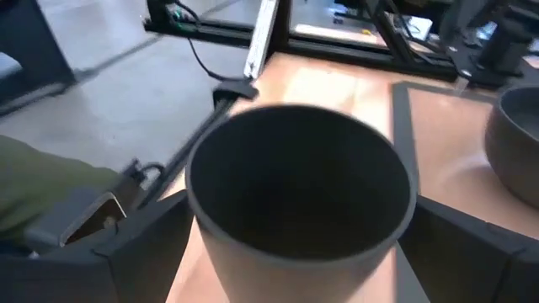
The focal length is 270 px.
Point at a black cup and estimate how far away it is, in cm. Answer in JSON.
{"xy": [301, 189], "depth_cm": 14.4}
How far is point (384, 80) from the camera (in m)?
0.44
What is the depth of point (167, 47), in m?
2.46
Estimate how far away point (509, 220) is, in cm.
23.7
